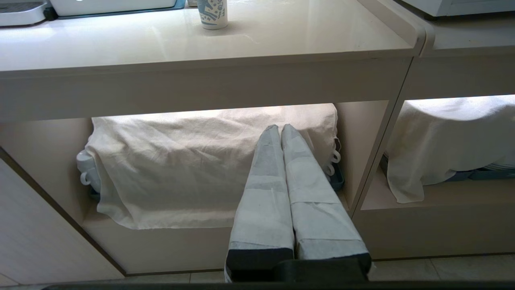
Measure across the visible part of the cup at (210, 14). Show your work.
True size ≈ 5.3 cm
Edge pixels: (200, 15), (227, 13)
Apparent size = √((227 - 200)² + (15 - 13)²) = 27 px
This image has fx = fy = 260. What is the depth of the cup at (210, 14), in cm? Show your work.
Depth = focal length · true size / apparent size = 260 · 5.3 / 27 = 51.0 cm
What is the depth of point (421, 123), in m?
0.73
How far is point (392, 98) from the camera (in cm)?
50.8
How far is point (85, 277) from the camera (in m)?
0.98
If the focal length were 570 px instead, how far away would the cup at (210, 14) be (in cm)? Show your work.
Depth = focal length · true size / apparent size = 570 · 5.3 / 27 = 111.9 cm
